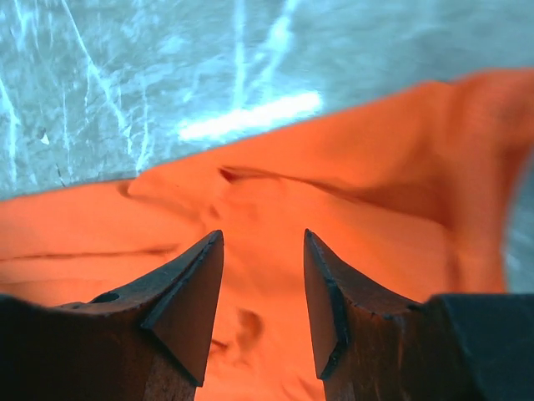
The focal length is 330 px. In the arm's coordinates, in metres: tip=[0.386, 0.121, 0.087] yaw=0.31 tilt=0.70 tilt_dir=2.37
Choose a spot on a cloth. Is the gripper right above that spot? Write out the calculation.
Cloth: at (403, 179)
Going straight down, the gripper lands at: (304, 203)
Error right in the image: about 0.057 m
Error up in the image: about 0.021 m
Image right, in the arm's axes = (cos(yaw), sin(yaw)) = (cos(0.31), sin(0.31)) = (0.952, 0.305)
Image up, in the arm's axes = (-sin(yaw), cos(yaw)) = (-0.305, 0.952)
Move = error right * image right + error up * image up = 0.057 * (0.952, 0.305) + 0.021 * (-0.305, 0.952) = (0.048, 0.037) m
New position = tip + move = (0.386, 0.121) + (0.048, 0.037) = (0.434, 0.158) m
Length of the move = sqrt(0.048^2 + 0.037^2) = 0.061 m
Lined up (within 0.02 m)? 0.061 >= 0.02, so no
